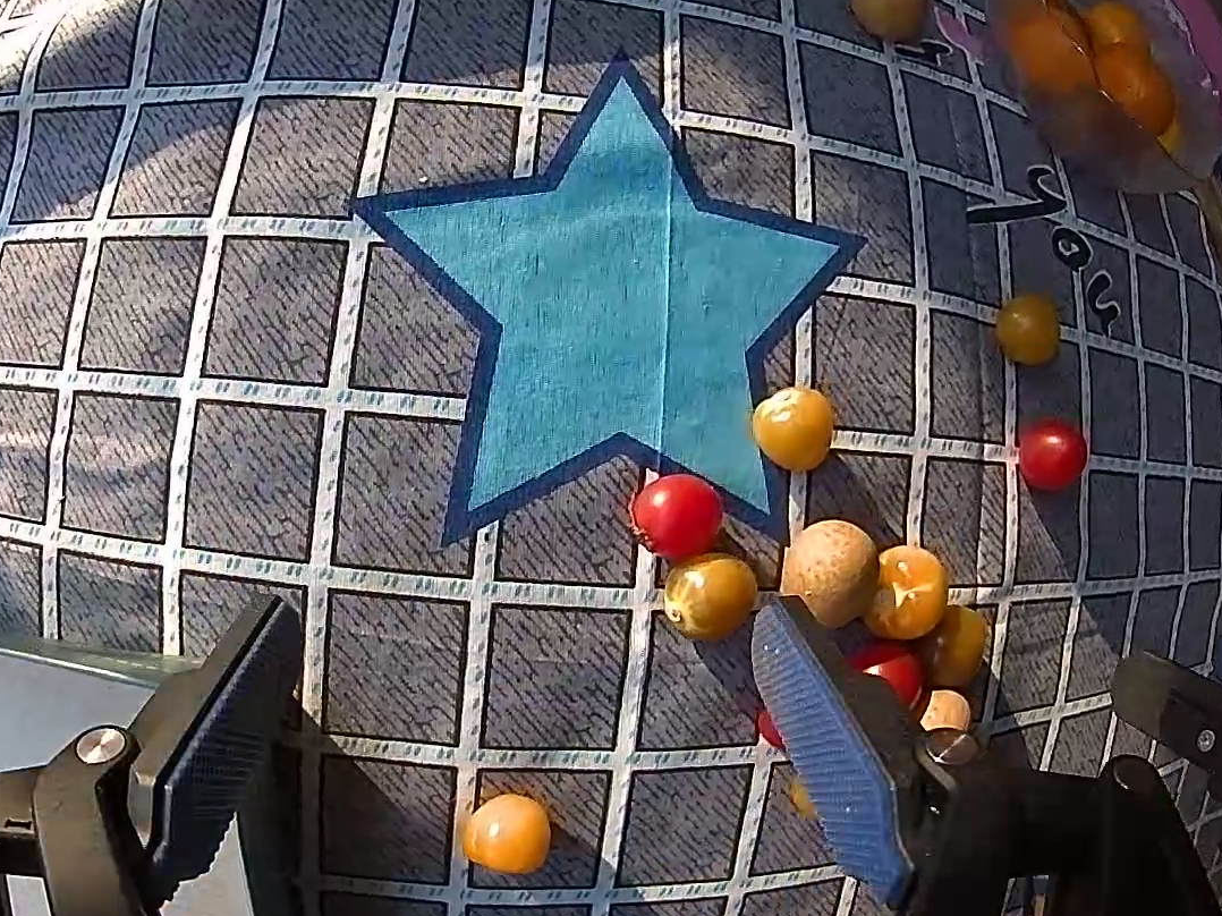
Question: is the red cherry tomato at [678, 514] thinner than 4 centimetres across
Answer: Yes.

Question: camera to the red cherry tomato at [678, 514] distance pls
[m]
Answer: 0.155 metres.

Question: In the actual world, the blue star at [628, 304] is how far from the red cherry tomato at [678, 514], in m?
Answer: 0.055 metres.

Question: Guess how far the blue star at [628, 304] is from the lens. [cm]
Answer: 17.4 centimetres.

